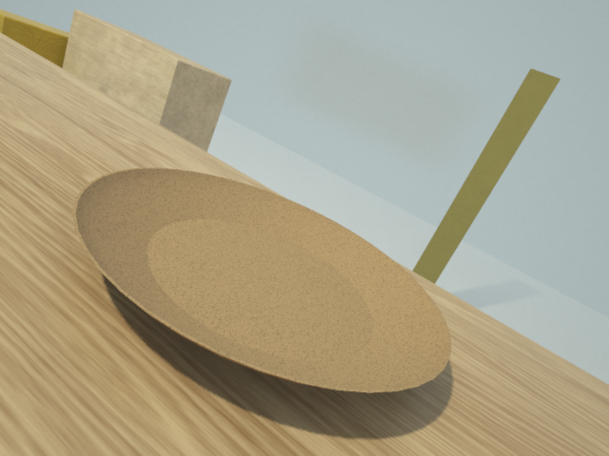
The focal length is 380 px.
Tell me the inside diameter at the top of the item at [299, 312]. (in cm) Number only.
24.2
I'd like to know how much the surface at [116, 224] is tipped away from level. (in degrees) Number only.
28
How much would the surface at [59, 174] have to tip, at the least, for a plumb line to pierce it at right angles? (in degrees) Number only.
0
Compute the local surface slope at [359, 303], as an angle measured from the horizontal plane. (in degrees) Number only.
0
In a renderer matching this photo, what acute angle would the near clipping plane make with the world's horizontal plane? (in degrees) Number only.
72
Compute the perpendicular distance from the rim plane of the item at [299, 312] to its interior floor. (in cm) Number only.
2.4
